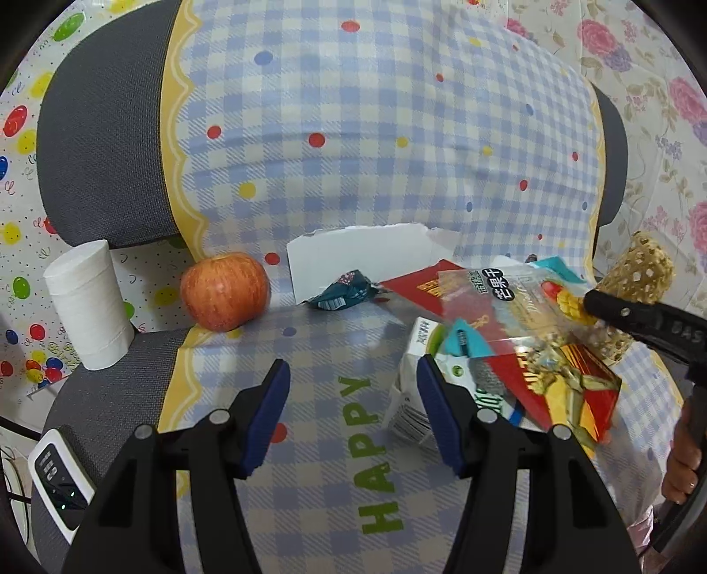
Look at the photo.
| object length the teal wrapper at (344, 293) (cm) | 6.2 |
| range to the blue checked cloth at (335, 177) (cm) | 21.0 |
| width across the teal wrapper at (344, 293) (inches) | 1.1 |
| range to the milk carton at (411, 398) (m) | 0.126 |
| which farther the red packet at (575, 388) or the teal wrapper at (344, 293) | teal wrapper |
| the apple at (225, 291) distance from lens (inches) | 7.9 |
